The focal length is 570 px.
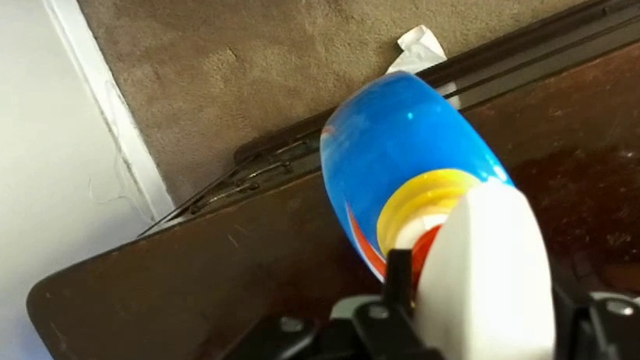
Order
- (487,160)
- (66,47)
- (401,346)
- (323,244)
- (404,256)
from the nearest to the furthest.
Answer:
(401,346) → (404,256) → (487,160) → (323,244) → (66,47)

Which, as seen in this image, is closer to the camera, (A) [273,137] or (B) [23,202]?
(B) [23,202]

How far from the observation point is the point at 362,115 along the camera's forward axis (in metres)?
0.269

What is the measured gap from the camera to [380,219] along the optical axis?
22.3 centimetres

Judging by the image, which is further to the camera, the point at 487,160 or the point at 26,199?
the point at 26,199

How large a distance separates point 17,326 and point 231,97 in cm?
62.3

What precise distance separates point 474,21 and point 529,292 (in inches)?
43.78

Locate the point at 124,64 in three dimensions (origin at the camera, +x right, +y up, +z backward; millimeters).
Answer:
(-411, 243, -1268)

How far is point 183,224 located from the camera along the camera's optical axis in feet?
1.523

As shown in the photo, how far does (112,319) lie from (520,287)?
433 mm

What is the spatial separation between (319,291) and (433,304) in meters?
0.322

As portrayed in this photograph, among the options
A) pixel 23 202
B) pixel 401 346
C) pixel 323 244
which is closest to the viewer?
pixel 401 346

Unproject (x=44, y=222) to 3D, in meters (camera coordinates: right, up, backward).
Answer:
(-0.433, -0.069, -0.942)

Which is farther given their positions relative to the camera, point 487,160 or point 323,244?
point 323,244

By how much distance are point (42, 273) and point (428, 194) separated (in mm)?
839

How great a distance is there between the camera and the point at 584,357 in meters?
0.132

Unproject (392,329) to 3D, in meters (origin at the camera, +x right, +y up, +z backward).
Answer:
(0.015, -0.031, -0.117)

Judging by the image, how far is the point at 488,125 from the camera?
0.416 metres

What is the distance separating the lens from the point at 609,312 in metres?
0.124

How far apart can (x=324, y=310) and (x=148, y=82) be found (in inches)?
36.99

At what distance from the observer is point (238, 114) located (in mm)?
1258

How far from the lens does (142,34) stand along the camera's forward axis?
1248 millimetres

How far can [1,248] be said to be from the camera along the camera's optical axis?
840 mm
